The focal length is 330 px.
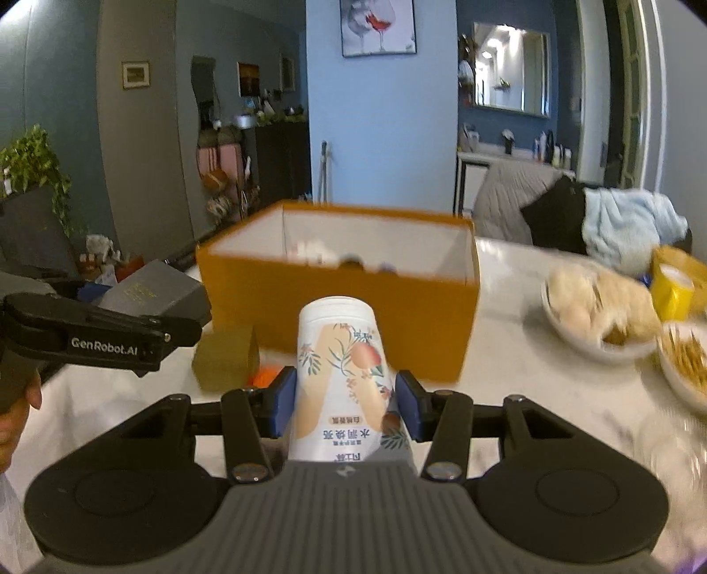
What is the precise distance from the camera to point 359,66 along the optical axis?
1604 mm

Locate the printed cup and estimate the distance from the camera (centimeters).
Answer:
[340, 375], 12.5 centimeters

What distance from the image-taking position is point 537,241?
878 millimetres

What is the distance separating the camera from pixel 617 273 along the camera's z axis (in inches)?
21.71

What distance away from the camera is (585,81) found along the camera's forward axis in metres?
1.236

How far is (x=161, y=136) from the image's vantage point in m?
2.048

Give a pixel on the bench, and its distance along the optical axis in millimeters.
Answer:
[530,353], 357 millimeters

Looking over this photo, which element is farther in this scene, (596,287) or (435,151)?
(435,151)

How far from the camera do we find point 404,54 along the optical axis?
1495 mm

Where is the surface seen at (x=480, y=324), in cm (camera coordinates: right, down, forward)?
(17.1, 2.5, 41.3)

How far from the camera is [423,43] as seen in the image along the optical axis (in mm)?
1424

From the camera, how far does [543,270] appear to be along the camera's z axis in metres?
0.555

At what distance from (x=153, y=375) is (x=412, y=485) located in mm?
374

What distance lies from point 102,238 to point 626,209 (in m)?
2.502

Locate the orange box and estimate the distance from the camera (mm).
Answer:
[423,316], 289 mm

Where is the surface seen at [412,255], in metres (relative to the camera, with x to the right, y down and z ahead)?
(0.093, -0.073, 0.485)

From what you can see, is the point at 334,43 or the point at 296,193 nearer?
the point at 334,43

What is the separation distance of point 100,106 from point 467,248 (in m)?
2.382

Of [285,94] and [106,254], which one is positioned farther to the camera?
[285,94]

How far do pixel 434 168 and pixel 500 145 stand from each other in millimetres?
698
